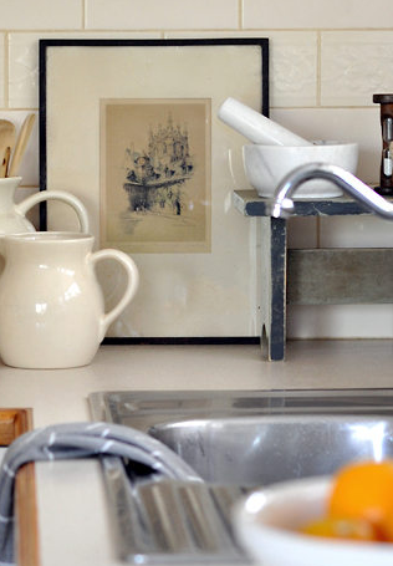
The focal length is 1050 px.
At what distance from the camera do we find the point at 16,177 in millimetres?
1514

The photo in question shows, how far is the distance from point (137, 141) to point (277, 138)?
0.83 feet

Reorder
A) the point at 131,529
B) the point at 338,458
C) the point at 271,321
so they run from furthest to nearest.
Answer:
the point at 271,321 → the point at 338,458 → the point at 131,529

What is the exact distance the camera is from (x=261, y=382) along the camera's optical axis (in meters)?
1.41

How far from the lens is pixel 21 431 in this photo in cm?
119

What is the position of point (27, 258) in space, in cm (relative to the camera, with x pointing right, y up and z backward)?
(-22, 3, -140)

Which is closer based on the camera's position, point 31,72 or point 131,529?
point 131,529

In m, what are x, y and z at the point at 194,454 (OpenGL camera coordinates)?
(0.00, -0.20, -1.23)

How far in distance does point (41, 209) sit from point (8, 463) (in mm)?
674

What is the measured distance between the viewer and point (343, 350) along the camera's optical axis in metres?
1.63

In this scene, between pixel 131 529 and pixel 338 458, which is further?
pixel 338 458

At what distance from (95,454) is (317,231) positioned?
0.77 meters

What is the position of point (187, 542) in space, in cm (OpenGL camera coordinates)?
(-1, -19, -78)

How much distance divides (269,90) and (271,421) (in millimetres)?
607

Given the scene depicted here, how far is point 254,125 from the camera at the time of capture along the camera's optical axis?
1.46m

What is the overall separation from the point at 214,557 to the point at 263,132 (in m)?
0.82

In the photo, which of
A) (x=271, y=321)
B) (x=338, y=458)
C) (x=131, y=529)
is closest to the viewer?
(x=131, y=529)

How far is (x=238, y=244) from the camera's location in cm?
163

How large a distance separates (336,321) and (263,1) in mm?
519

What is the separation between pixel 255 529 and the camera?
485 millimetres

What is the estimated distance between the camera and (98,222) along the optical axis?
1623 millimetres

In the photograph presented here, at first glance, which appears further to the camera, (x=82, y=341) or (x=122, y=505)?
(x=82, y=341)

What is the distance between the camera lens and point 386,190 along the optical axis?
5.12 ft
